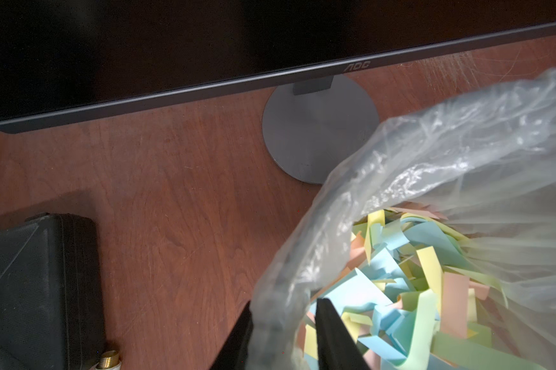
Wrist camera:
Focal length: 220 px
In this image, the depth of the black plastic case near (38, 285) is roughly 244 mm.
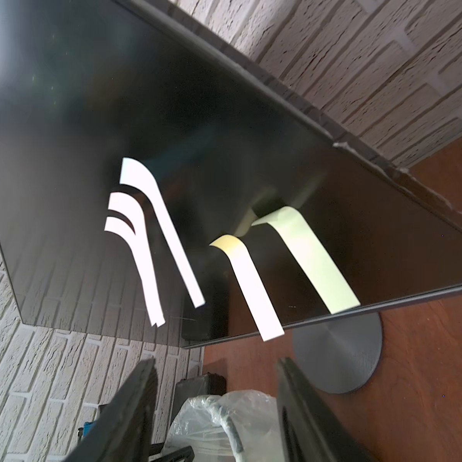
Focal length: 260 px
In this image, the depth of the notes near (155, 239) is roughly 187 mm.
